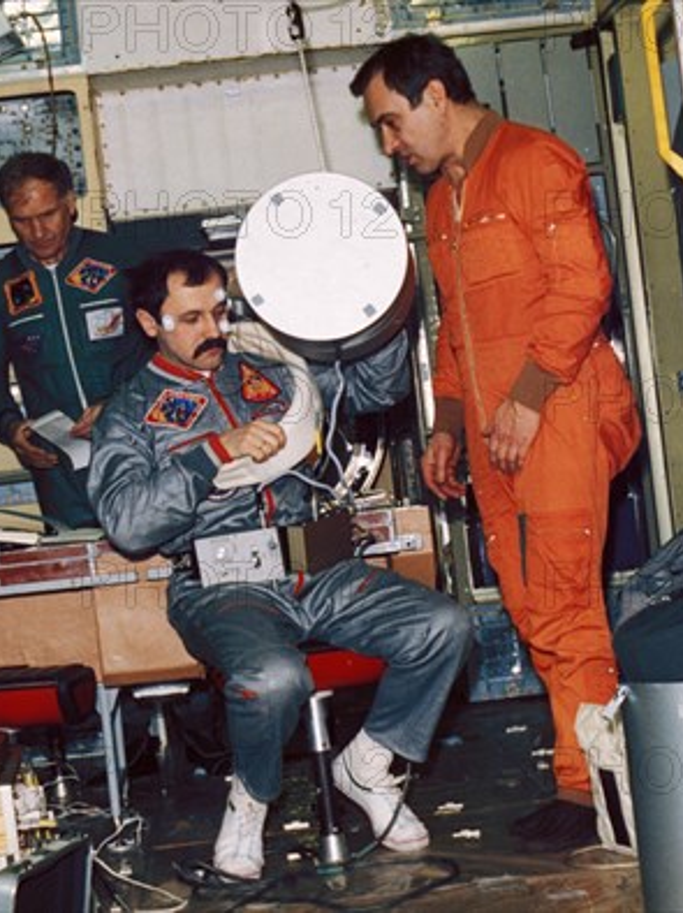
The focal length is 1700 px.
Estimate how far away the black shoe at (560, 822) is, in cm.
410.9
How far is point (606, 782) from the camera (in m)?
3.863
